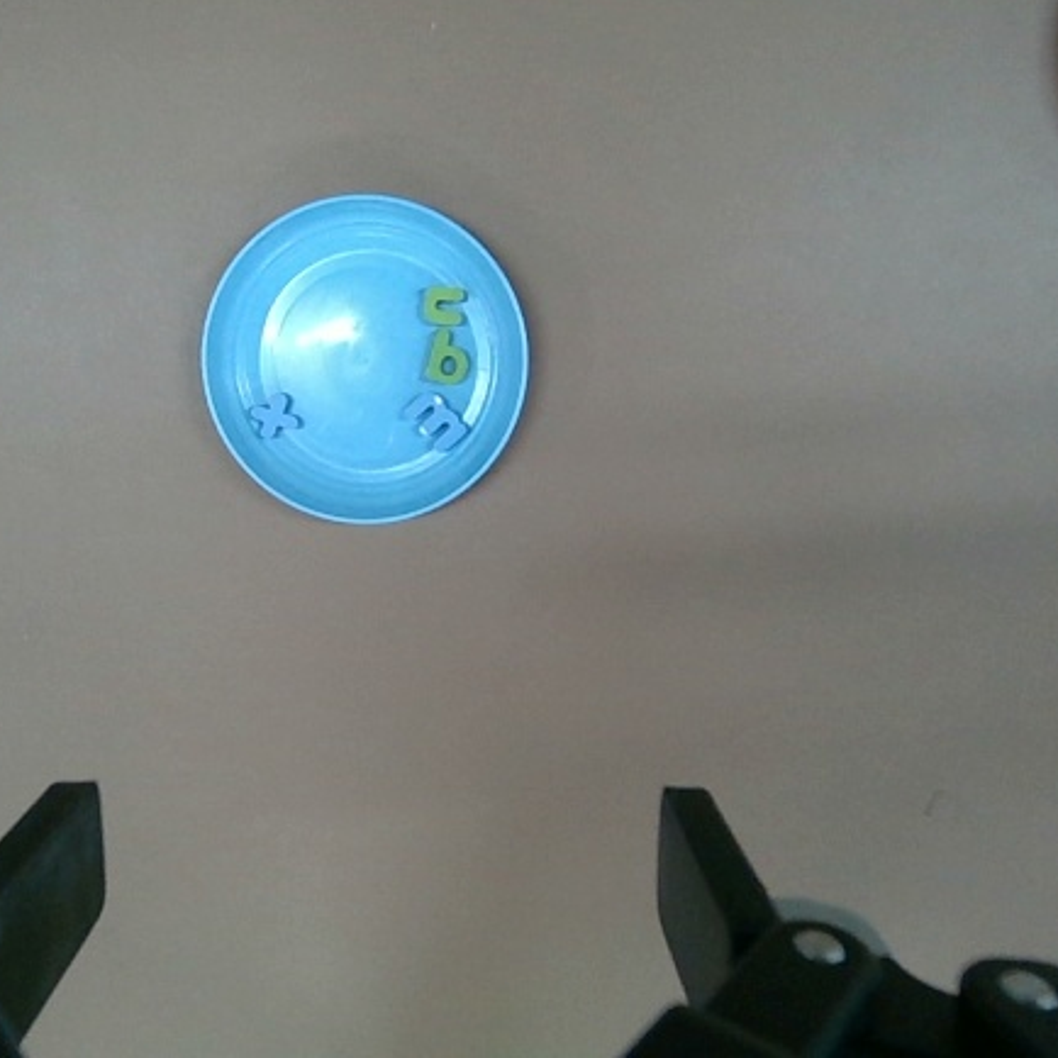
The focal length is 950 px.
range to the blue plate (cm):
59
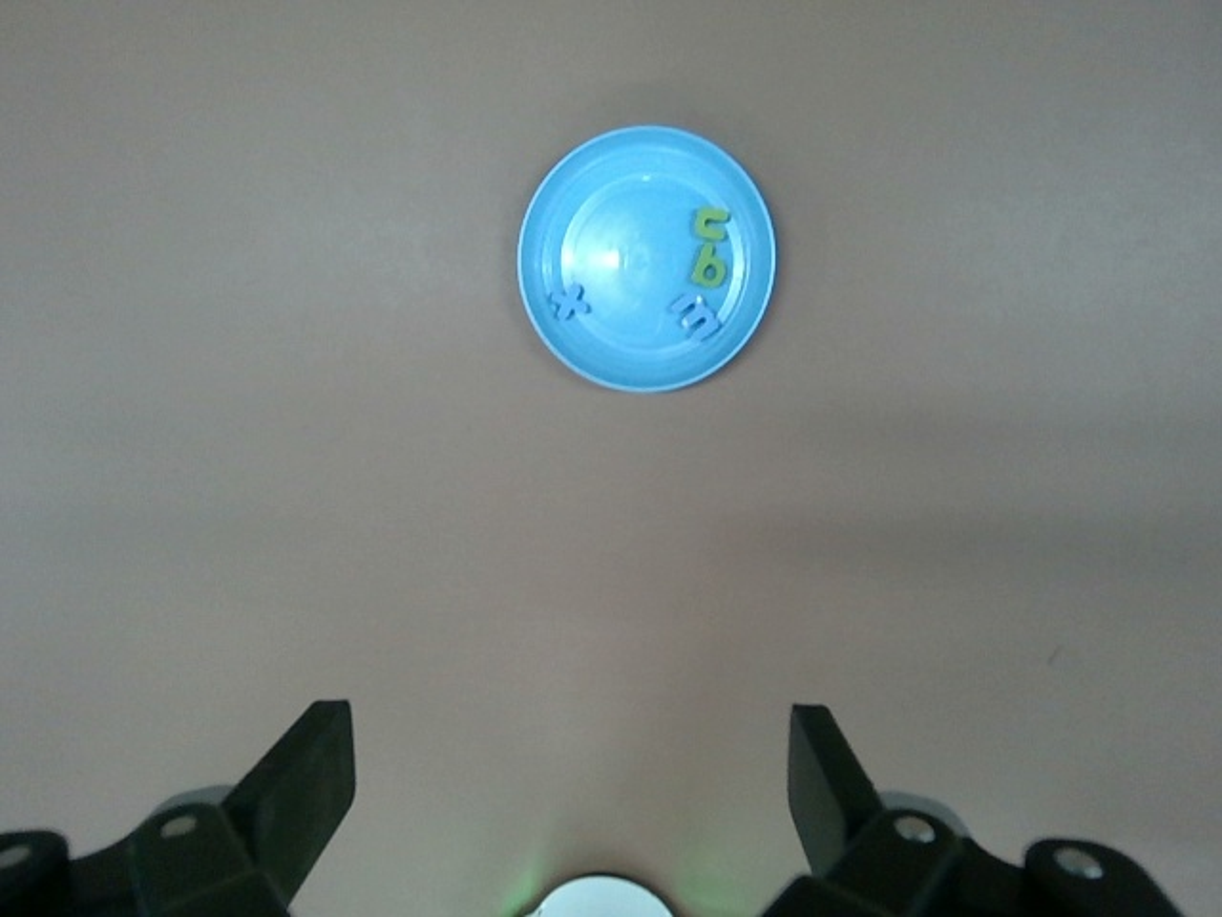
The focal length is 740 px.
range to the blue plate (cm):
58
